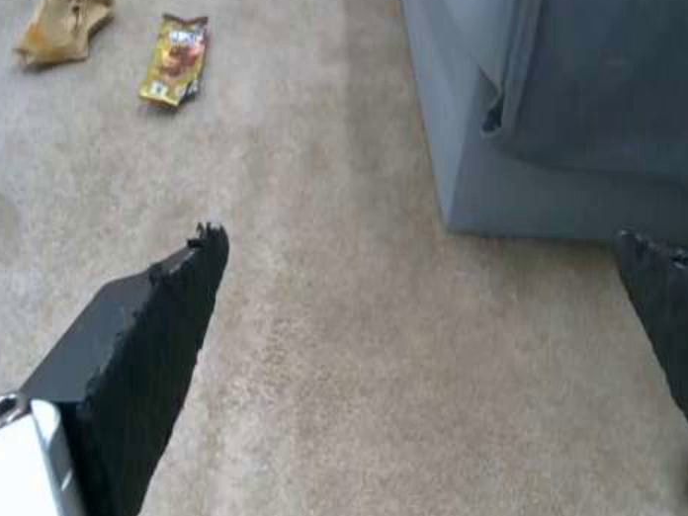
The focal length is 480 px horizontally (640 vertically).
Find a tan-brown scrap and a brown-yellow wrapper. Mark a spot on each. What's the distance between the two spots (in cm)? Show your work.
Tan-brown scrap: pixel (64, 15), depth ≈ 74.4 cm
Brown-yellow wrapper: pixel (174, 61), depth ≈ 75.8 cm
Gap in the image plane ≈ 17.4 cm
Depth gap = 75.8 − 74.4 = 1.4 cm
Total distance = √(gap in the image plane² + depth gap²) = √(17.4² + 1.4²) = 17.5 cm
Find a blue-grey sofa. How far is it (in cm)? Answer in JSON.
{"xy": [622, 58], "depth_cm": 42.4}
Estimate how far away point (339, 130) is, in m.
0.714
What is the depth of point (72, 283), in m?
0.502
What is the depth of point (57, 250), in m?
0.525
